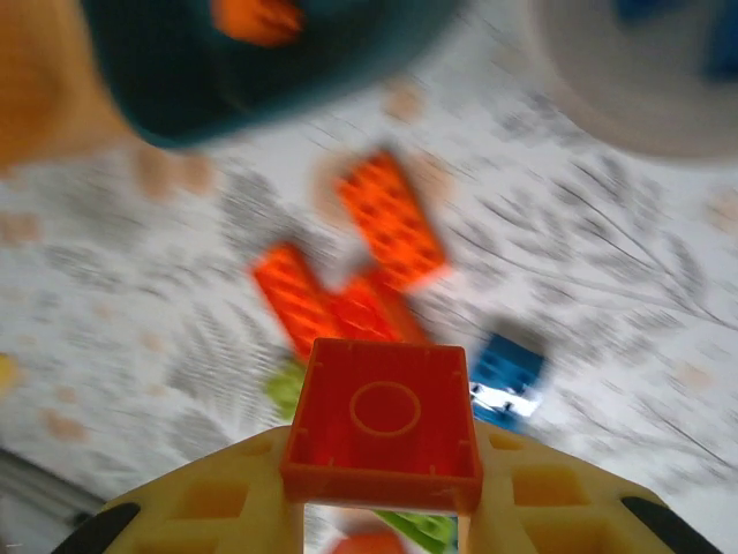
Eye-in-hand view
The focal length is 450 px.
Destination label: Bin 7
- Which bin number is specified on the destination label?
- Bin 7.
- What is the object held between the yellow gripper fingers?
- A red toy brick.
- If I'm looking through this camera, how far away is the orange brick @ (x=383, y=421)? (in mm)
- 75 millimetres
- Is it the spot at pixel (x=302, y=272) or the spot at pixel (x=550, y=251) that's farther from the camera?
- the spot at pixel (x=302, y=272)
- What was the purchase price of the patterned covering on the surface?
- Cannot be determined from the photo.
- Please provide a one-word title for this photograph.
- Sorting
